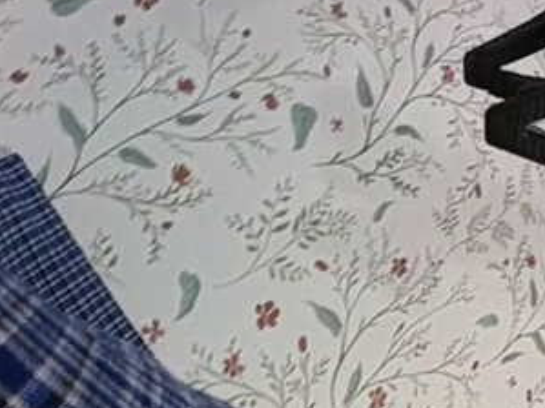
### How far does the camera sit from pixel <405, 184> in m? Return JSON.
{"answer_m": 0.422}

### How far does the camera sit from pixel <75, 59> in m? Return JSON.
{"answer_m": 0.325}

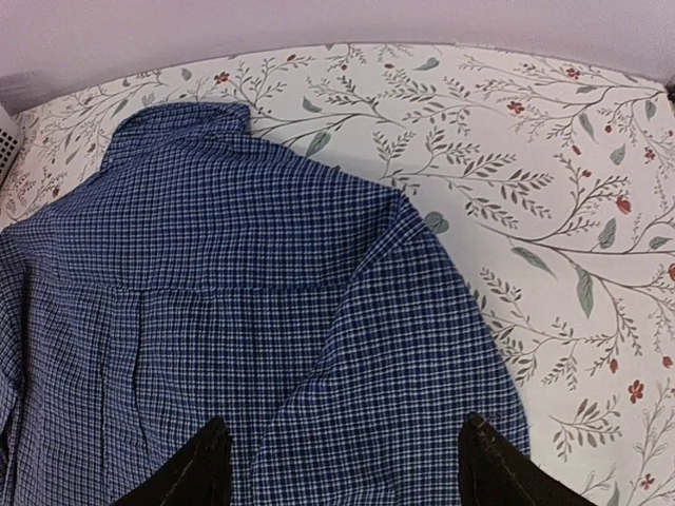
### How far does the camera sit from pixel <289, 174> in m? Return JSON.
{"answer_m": 0.254}

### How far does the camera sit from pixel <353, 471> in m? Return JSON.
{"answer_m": 0.196}

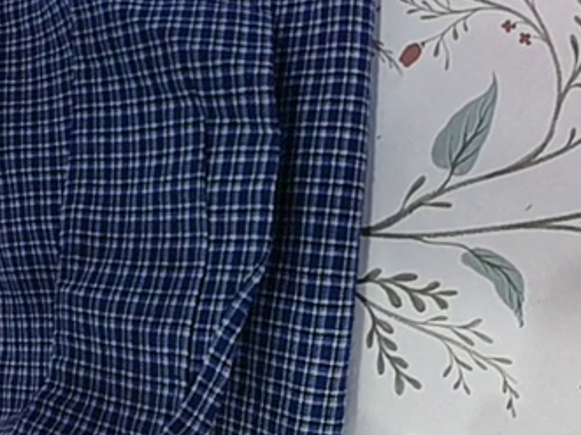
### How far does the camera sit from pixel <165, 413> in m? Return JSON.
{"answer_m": 0.191}

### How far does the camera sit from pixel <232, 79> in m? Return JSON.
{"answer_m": 0.192}

